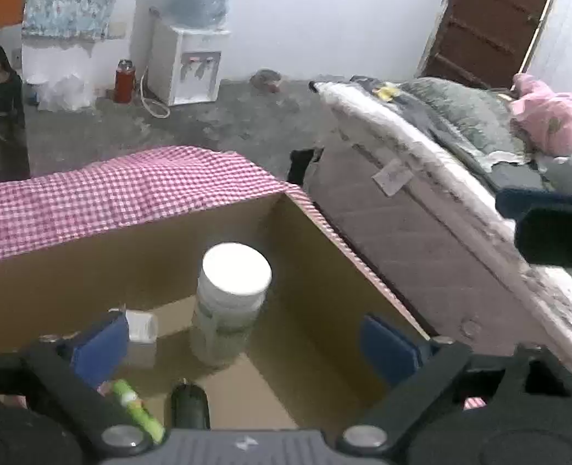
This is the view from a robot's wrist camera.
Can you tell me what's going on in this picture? A gripper is positioned over an open box holding a white-topped container and a few other small items, with a bed and a water dispenser in the room behind.
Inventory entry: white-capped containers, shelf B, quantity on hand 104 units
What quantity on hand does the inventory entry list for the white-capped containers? The entry lists 104 units on hand.
i need the depth for the cardboard box @ (312, 286)
Report lengths in centimeters. About 38.6 centimetres
How far into the scene is point (64, 34), counting from the camera? Report lengths in centimeters. About 138.3 centimetres
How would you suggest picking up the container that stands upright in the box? Grip it around its sides and lift straight up.
What's the depth of point (216, 214) in this frame? Report lengths in centimeters. About 34.9 centimetres
Quick one: depth of the white-lidded jar @ (231, 302)? Report lengths in centimeters. About 29.2 centimetres
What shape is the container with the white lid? Roughly cylindrical
